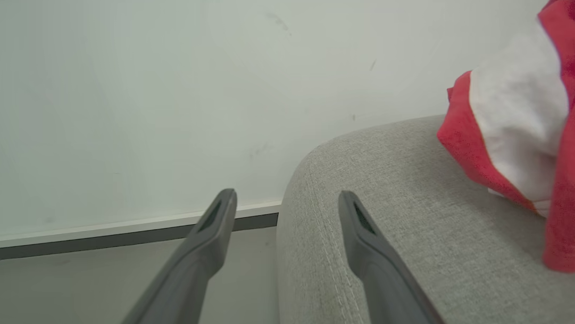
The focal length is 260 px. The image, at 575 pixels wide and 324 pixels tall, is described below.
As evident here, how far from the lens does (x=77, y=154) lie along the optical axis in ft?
1.628

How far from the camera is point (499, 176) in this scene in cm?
12.4

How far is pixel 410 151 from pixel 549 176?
0.095 metres

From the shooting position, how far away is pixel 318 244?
168 mm

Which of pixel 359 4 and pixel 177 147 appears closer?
pixel 359 4

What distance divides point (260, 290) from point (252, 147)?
0.280m

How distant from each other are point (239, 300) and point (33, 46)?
0.544 meters

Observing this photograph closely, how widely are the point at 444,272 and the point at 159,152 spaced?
51.9cm

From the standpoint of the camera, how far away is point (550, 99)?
10.7cm

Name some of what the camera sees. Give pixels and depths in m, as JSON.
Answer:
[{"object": "pale wall", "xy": [110, 74], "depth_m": 0.436}]

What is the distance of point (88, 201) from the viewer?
550 millimetres

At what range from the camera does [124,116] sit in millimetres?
472

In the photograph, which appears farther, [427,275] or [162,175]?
[162,175]

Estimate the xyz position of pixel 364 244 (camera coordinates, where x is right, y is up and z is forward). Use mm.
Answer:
(24, -26, 80)

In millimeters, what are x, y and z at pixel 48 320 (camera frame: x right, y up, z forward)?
(-456, -299, 452)

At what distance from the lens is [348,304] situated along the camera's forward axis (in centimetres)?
12.7

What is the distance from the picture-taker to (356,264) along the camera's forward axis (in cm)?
8.3

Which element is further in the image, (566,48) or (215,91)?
(215,91)
